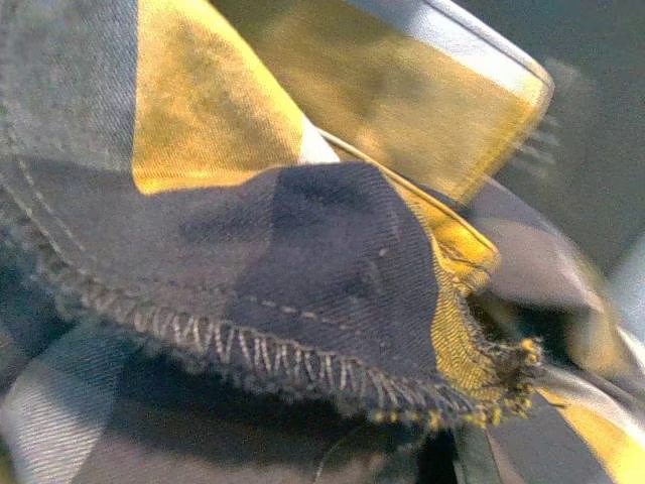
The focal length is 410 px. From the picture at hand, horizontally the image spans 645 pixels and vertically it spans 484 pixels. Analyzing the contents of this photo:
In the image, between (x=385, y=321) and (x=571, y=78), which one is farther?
(x=571, y=78)

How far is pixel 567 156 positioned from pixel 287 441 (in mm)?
218

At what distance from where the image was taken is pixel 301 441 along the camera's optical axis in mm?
71

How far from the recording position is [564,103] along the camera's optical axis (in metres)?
0.214

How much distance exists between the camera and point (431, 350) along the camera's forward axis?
7.4cm

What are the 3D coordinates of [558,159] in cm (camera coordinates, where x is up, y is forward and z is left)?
(4.2, 22.2, -12.9)

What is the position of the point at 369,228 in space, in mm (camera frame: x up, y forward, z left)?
(2, 70, -8)

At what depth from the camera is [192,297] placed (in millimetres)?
64

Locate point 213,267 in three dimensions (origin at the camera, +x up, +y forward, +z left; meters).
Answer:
(-0.005, 0.066, 0.018)

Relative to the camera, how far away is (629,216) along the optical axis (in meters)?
0.212

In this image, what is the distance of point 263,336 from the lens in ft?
0.204

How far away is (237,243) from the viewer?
0.068 m

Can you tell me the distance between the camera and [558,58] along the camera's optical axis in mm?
210

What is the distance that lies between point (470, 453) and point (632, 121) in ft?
0.685

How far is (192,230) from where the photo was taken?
6.9 centimetres

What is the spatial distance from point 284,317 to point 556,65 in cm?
22.1

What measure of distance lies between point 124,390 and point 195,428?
1.5 cm

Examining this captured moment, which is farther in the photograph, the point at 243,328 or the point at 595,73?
the point at 595,73

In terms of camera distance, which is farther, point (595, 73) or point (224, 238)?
point (595, 73)
